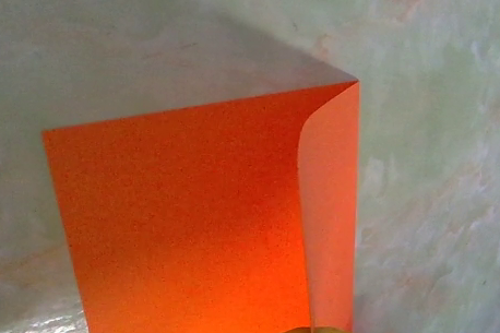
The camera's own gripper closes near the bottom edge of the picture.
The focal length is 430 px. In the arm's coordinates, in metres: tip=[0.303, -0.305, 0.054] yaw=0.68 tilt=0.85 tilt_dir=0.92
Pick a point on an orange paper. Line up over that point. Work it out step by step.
Orange paper: pixel (203, 212)
Going straight down, the gripper lands at: (211, 264)
Gap right in the picture: about -0.001 m
Gap up in the picture: about 0.016 m
Picture right, in the arm's axes = (cos(yaw), sin(yaw)) = (cos(0.68), sin(0.68)) = (0.778, 0.629)
Picture up, in the arm's axes = (-sin(yaw), cos(yaw)) = (-0.629, 0.778)
Move = gap right * picture right + gap up * picture up = -0.001 * (0.778, 0.629) + 0.016 * (-0.629, 0.778) = (-0.011, 0.012) m
Target = tip + move = (0.303, -0.305) + (-0.011, 0.012) = (0.292, -0.293) m
Distance to move = sqrt((-0.011)^2 + 0.012^2) = 0.016 m
Already lined up (within 0.02 m)? 0.016 < 0.02, so yes
